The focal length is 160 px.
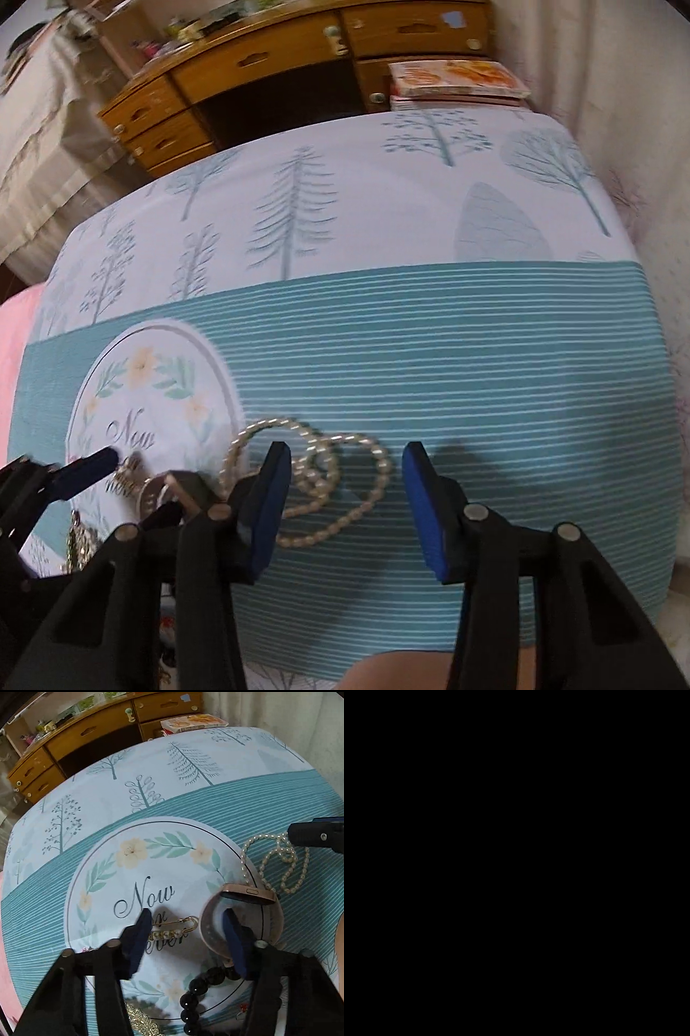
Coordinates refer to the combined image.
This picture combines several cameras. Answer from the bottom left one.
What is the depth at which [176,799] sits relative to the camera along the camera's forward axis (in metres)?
0.176

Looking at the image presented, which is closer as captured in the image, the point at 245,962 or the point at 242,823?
the point at 245,962

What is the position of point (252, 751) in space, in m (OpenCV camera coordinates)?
(0.130, -0.193, 0.201)

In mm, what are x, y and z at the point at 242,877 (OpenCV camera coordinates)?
(61, 11, 132)

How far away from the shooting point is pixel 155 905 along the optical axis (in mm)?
136

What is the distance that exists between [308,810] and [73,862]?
0.981 feet

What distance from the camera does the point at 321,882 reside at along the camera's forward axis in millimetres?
114

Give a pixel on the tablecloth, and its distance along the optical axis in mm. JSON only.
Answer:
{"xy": [239, 803], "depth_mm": 162}

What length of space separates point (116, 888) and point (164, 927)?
0.190ft

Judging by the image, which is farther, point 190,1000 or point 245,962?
point 190,1000

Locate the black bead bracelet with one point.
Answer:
(202, 990)

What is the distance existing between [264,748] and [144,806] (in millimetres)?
246

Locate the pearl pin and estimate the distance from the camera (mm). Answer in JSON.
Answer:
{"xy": [177, 933], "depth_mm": 124}

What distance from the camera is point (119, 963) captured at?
0.218ft

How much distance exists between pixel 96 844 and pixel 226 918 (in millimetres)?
153

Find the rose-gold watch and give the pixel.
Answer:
(241, 916)

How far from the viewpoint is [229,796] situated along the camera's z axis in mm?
167

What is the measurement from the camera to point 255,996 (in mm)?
39

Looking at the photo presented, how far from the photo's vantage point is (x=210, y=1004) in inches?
3.76

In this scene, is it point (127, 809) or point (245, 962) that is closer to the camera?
point (245, 962)

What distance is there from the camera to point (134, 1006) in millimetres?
102
